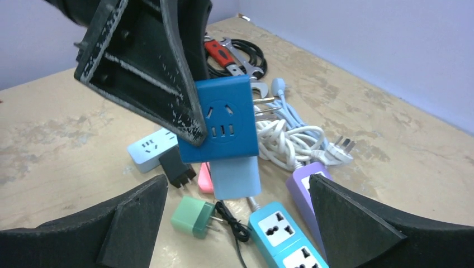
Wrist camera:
> Scanning this photo from top to bottom, which do you reach first, the blue cube socket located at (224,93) or the pink plug?
The blue cube socket.
> To stretch a string straight from the camera to one object, which needs the shorter string, the blue cube socket or the pink plug?
The blue cube socket.
